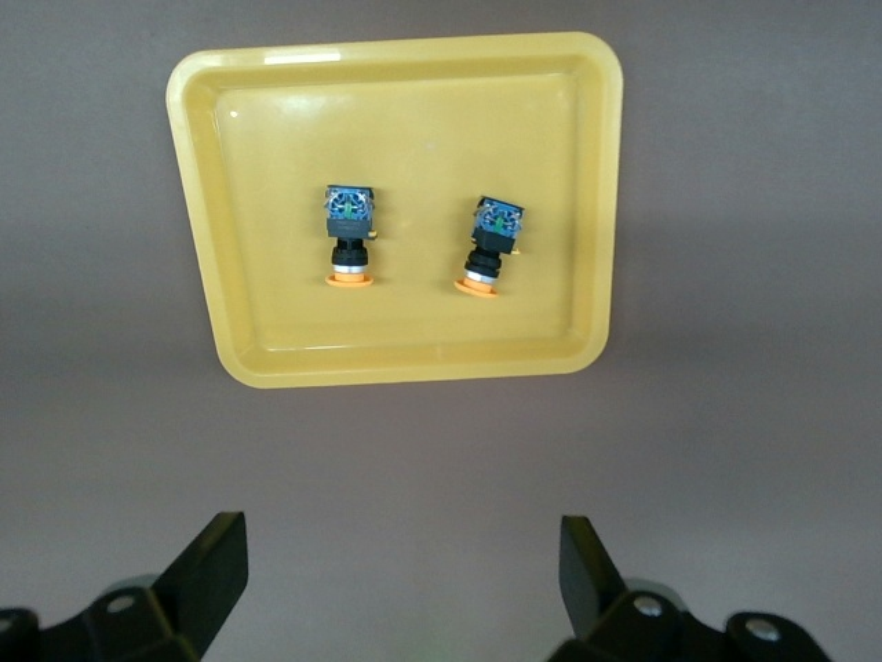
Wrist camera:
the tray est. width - 33.7 cm
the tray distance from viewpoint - 43.1 cm
